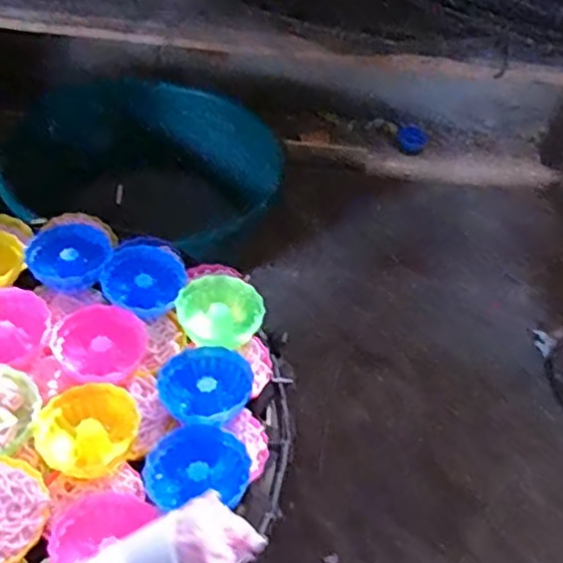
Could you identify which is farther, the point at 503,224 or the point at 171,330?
the point at 503,224

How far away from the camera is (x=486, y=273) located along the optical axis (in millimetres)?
1187

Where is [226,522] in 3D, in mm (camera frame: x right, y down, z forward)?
(-19, 82, 222)

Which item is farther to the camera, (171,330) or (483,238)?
(483,238)

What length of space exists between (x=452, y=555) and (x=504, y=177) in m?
0.833

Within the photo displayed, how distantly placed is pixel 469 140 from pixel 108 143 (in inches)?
30.61

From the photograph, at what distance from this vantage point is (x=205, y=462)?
1.308 ft

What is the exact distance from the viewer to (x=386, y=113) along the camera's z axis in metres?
1.357

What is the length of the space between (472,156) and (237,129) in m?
0.551

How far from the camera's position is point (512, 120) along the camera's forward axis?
4.573ft

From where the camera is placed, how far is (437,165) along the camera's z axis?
1395 mm

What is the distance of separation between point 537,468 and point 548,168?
2.358 ft

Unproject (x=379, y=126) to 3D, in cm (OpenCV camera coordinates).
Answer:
(20.7, -33.0, 137.6)

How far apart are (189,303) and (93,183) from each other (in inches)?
27.20

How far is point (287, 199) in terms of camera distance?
1.264m

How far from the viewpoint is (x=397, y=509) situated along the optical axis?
821 mm

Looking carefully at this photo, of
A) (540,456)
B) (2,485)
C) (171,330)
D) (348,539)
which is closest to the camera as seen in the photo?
(2,485)

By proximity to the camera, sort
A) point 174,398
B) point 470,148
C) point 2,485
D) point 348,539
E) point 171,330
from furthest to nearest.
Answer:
point 470,148, point 348,539, point 171,330, point 174,398, point 2,485

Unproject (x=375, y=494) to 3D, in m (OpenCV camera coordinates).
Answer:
(0.118, 0.269, 0.827)

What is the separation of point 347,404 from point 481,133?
783 millimetres

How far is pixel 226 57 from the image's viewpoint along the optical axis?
30.14 inches

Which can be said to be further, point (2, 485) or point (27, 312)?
point (27, 312)

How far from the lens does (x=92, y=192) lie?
109.7 centimetres
